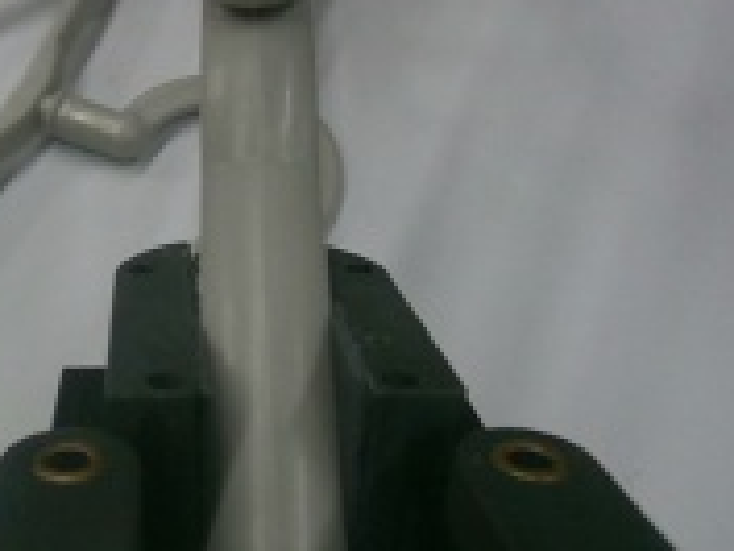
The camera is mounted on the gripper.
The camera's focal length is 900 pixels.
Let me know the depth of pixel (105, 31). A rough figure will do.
27 cm
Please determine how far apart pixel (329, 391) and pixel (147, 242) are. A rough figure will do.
15 cm
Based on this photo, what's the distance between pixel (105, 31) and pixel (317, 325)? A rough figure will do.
20 cm
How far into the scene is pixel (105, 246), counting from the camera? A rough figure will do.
23 cm
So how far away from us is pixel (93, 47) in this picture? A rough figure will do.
26 cm
